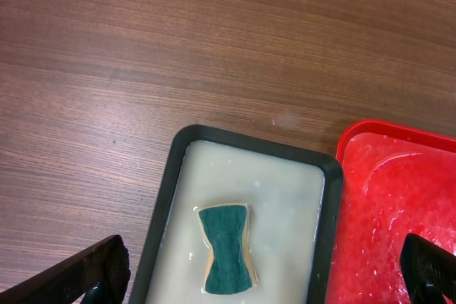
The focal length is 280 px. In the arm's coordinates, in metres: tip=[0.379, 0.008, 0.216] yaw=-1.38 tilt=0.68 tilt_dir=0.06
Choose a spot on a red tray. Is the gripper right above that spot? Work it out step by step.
Red tray: at (436, 186)
Going straight down, the gripper lands at: (244, 224)
Offset right in the image ≈ 0.244 m
Offset up in the image ≈ 0.046 m
Image right, in the arm's axes = (cos(yaw), sin(yaw)) = (cos(-1.38), sin(-1.38)) = (0.190, -0.982)
Image up, in the arm's axes = (-sin(yaw), cos(yaw)) = (0.982, 0.190)
Move = offset right × image right + offset up × image up = 0.244 × (0.190, -0.982) + 0.046 × (0.982, 0.190) = (0.092, -0.231) m
Goal = tip + move = (0.379, 0.008) + (0.092, -0.231) = (0.471, -0.223) m
Distance to move = √(0.092² + (-0.231)²) = 0.249 m
Lined up (within 0.02 m)? 0.249 ≥ 0.02, so no
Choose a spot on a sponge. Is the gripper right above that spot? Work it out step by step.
Sponge: at (229, 277)
Going straight down, the gripper lands at: (244, 224)
Offset right in the image ≈ -0.015 m
Offset up in the image ≈ -0.052 m
Image right, in the arm's axes = (cos(yaw), sin(yaw)) = (cos(-1.38), sin(-1.38)) = (0.190, -0.982)
Image up, in the arm's axes = (-sin(yaw), cos(yaw)) = (0.982, 0.190)
Move = offset right × image right + offset up × image up = -0.015 × (0.190, -0.982) + (-0.052) × (0.982, 0.190) = (-0.054, 0.005) m
Goal = tip + move = (0.379, 0.008) + (-0.054, 0.005) = (0.325, 0.013) m
Distance to move = √((-0.054)² + 0.005²) = 0.054 m
Lined up (within 0.02 m)? 0.054 ≥ 0.02, so no
